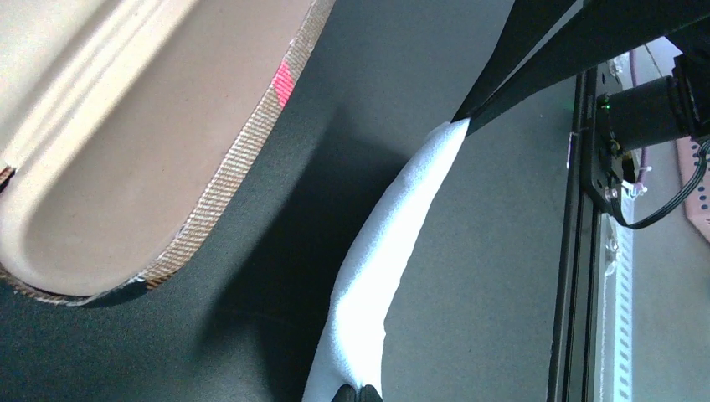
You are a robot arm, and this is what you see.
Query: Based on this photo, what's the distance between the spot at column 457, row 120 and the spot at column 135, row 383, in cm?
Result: I get 14.8cm.
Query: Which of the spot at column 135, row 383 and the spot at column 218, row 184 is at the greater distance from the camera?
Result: The spot at column 135, row 383 is more distant.
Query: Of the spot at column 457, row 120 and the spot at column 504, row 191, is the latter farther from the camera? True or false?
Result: true
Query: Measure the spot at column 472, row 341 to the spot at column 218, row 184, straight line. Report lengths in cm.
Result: Best guess: 17.9cm.
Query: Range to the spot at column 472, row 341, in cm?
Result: 20.9cm from the camera.
